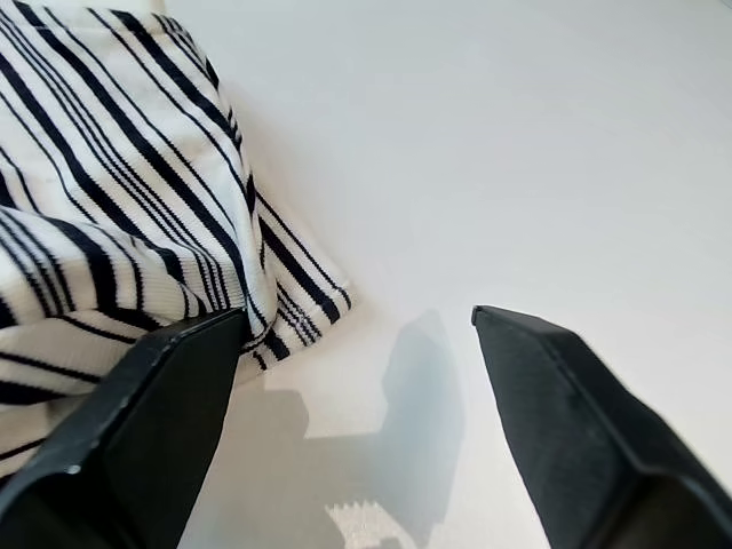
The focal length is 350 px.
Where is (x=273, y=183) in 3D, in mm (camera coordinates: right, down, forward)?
(-31, -38, 121)

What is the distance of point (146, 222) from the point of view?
0.10 m

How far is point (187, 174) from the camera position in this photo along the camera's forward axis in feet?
0.36

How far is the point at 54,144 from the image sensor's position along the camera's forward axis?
4.21 inches

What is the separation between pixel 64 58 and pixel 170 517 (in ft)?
0.48

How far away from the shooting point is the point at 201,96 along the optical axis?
122 millimetres

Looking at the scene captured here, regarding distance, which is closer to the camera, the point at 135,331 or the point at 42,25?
the point at 135,331

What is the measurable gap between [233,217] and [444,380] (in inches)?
3.37

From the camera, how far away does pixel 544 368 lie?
66mm

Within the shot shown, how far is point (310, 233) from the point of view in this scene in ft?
0.39

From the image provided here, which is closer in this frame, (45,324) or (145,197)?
(45,324)

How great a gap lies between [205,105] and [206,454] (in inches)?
4.40

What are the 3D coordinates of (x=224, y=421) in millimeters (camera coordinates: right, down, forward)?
(-39, 36, 98)

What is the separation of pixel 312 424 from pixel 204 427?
0.121 feet

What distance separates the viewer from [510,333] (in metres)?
0.08

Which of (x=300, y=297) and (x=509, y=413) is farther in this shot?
(x=300, y=297)

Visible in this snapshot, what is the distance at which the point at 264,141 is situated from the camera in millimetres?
126

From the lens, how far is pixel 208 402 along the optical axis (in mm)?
77

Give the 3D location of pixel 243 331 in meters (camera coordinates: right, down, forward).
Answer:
(-0.035, 0.011, 0.099)

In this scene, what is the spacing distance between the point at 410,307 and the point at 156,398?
81 millimetres

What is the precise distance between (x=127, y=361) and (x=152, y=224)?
2.24 inches
